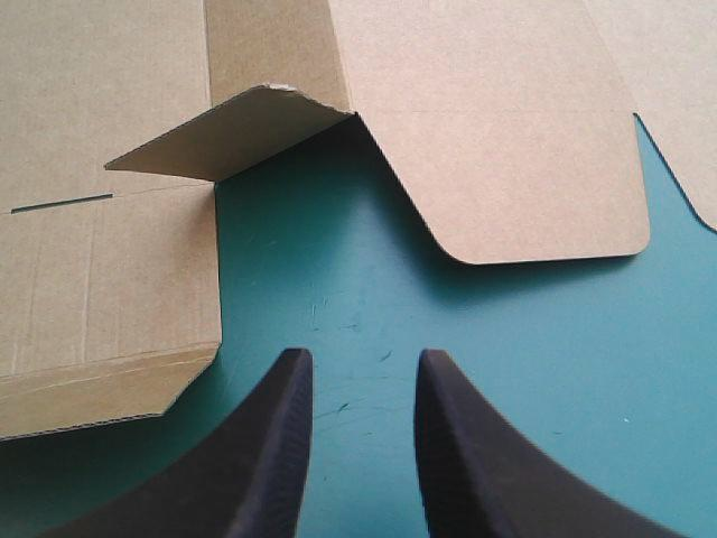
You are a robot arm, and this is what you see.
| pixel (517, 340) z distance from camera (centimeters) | 28.7 |
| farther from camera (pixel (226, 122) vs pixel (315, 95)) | pixel (315, 95) |
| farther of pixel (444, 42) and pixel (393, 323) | pixel (444, 42) |
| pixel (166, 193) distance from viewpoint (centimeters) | 33.5 |
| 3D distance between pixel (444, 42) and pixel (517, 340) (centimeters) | 20.2 |
